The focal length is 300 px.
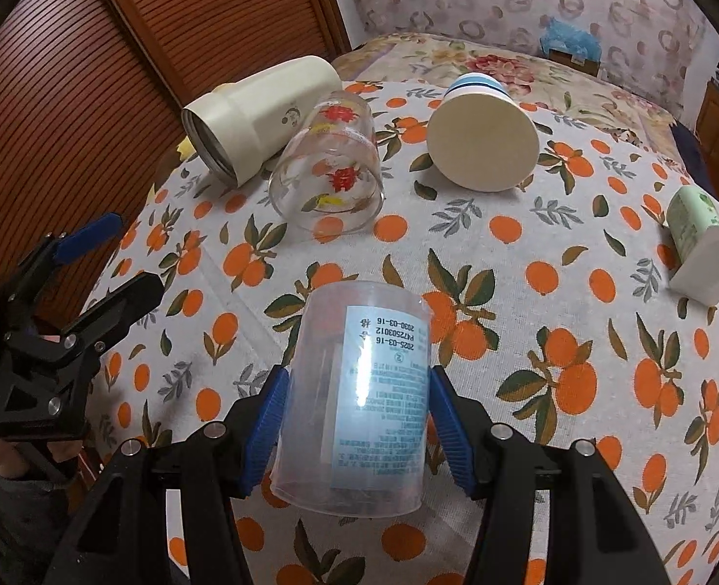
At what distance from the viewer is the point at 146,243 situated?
0.252m

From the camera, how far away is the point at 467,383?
132 mm

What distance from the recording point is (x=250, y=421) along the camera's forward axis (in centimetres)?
8.0

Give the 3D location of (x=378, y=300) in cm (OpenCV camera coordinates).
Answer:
(0.7, 0.3, 10.4)

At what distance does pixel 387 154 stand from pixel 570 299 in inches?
6.66

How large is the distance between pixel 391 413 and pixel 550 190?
185mm

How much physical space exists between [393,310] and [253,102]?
20.1 cm

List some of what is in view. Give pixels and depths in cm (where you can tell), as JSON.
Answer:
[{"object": "orange-print cloth", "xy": [554, 321], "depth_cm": 13.4}, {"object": "clear plastic cup", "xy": [359, 398]}]

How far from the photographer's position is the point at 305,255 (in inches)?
7.47

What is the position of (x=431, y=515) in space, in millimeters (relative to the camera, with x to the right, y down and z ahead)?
(33, 102, 106)

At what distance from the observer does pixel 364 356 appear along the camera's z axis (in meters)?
0.095

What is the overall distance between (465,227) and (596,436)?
0.142 metres

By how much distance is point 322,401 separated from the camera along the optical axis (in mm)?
90

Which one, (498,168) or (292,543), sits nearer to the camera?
(292,543)

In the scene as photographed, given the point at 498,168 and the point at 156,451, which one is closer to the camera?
the point at 156,451

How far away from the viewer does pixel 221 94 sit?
0.183m

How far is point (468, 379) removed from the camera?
0.436ft

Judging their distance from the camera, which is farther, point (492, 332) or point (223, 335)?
point (223, 335)
